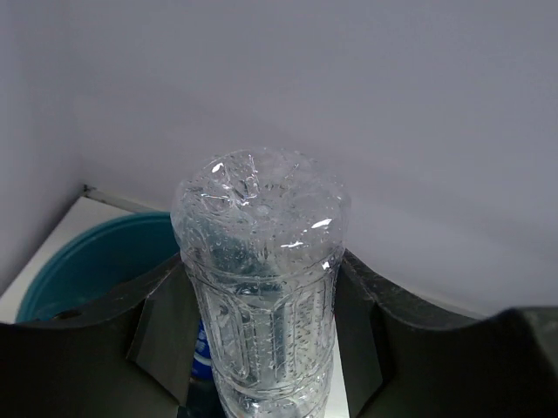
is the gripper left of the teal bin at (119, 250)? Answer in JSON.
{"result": false}
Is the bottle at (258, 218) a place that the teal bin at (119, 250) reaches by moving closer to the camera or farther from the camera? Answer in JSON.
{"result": "closer"}
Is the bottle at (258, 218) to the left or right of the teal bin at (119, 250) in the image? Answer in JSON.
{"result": "right"}
